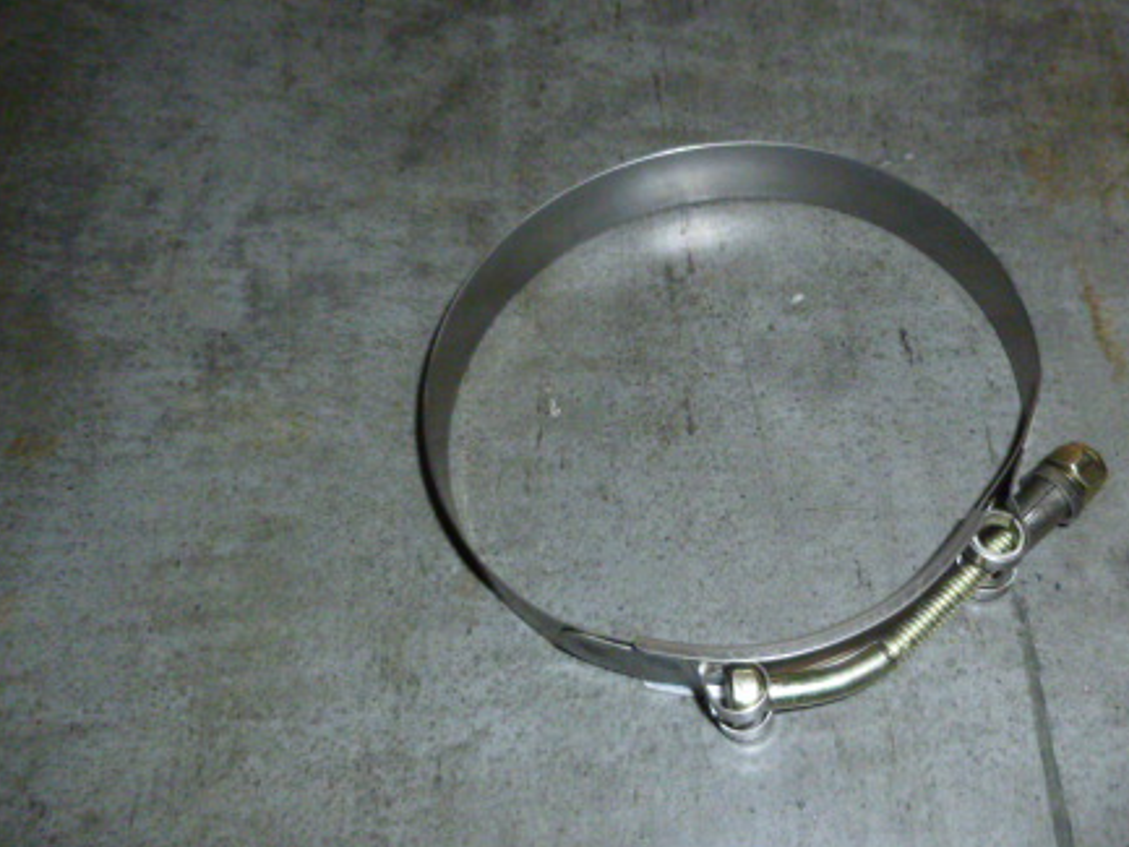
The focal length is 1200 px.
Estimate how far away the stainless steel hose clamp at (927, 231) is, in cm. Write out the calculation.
Edge pixels: (498, 600), (992, 247)
True span: about 12.8 cm
Span in pixels = sqrt((992 - 498)^2 + (600 - 247)^2) = 607 px
Distance from the camera = focal length * true span / span in pixels = 1200 * 12.8 / 607 = 25.3 cm
